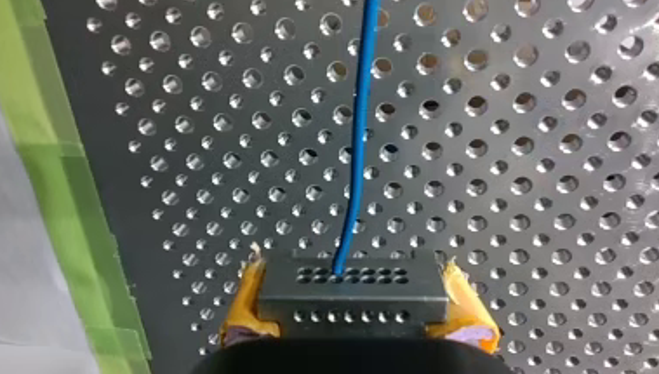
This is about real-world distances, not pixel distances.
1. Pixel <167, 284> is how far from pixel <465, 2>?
0.225m
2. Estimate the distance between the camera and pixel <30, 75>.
0.266m
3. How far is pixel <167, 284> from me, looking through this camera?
0.314m
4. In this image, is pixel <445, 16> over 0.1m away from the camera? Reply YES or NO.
YES
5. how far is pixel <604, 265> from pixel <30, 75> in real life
0.299m
